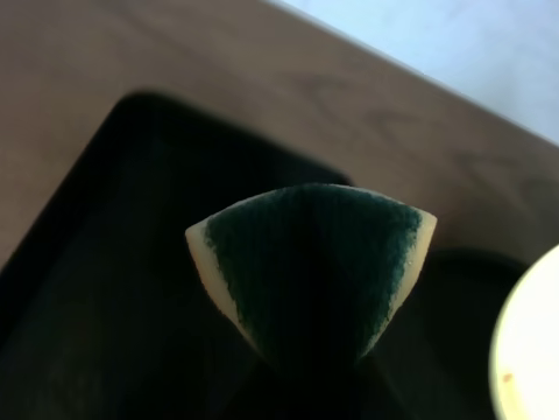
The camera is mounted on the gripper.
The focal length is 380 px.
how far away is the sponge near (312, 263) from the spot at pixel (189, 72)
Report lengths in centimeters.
31cm.
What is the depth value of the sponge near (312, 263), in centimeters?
8cm.
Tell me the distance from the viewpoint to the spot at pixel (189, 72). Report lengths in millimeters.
348mm.
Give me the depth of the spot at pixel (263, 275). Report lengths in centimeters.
8cm.
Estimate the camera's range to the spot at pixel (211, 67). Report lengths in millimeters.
358mm.
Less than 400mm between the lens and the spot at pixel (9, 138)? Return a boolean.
True
